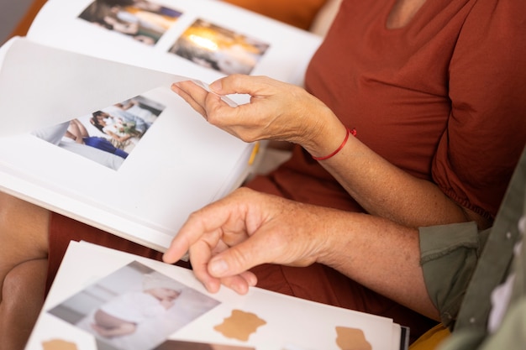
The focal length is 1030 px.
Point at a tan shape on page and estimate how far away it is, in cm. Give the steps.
Location: (239, 325)
Opposite edges: (213, 328), (265, 321)
Span in pixels = sqrt((265 - 213)^2 + (328 - 321)^2) = 52 px
True span: about 5.0 cm
Distance from the camera = focal length * true span / span in pixels = 1030 * 5.0 / 52 = 99.0 cm
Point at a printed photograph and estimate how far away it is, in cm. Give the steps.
Location: (106, 131)
Opposite edges: (34, 134), (165, 107)
Span in pixels = sqrt((165 - 34)^2 + (134 - 107)^2) = 134 px
True span: about 15.0 cm
Distance from the camera = focal length * true span / span in pixels = 1030 * 15.0 / 134 = 115.3 cm
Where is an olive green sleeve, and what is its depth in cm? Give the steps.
Location: (449, 263)
Opposite edges: (442, 321), (454, 223)
Span in pixels = sqrt((454 - 442)^2 + (321 - 223)^2) = 99 px
True span: about 10.4 cm
Distance from the camera = focal length * true span / span in pixels = 1030 * 10.4 / 99 = 108.2 cm
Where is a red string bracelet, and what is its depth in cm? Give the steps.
Location: (340, 146)
Opposite edges: (314, 159), (355, 129)
Span in pixels = sqrt((355 - 314)^2 + (159 - 129)^2) = 51 px
True span: about 6.1 cm
Distance from the camera = focal length * true span / span in pixels = 1030 * 6.1 / 51 = 123.2 cm
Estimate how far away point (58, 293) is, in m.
0.97
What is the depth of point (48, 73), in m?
1.19
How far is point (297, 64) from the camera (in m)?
1.35
